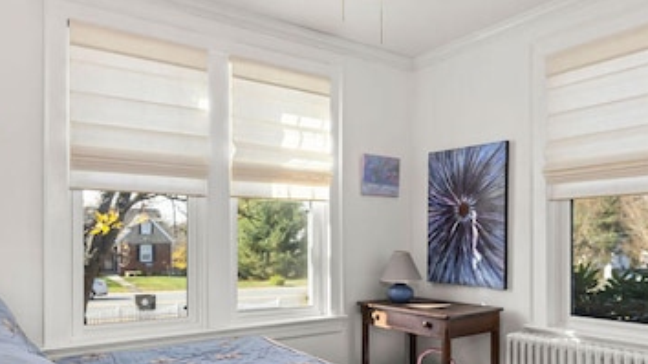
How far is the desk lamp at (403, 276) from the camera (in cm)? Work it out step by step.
Edge pixels: (401, 250), (401, 303)
True size ≈ 37.9 cm
Apparent size = 303 − 250 = 53 px
Focal length ≈ 510 px
Distance from the camera = focal length × true size / apparent size = 510 × 37.9 / 53 = 364.7 cm
